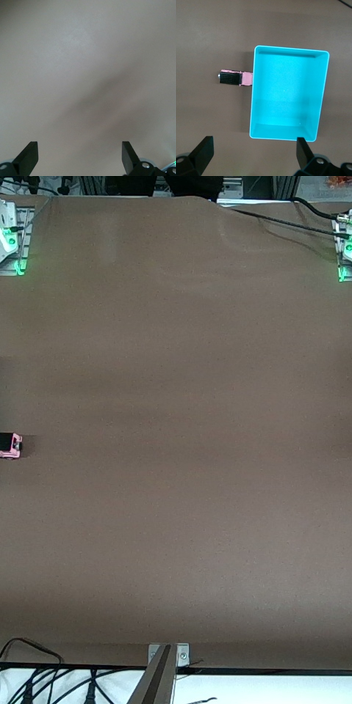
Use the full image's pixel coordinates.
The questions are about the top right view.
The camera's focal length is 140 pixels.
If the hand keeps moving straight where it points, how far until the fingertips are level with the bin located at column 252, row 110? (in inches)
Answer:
13.0 in.
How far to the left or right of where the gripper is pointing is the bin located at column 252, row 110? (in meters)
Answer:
0.031 m left.
